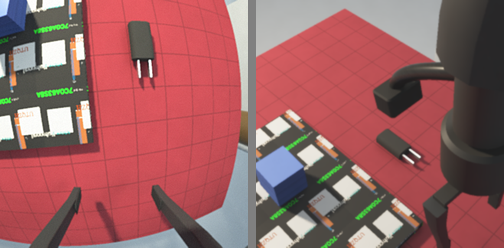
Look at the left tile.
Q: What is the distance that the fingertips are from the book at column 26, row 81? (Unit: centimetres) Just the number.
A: 14.5
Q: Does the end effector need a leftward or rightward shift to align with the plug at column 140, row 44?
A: right
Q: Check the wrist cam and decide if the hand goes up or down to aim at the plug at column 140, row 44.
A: up
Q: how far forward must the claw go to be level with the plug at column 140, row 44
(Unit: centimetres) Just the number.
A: 1.5
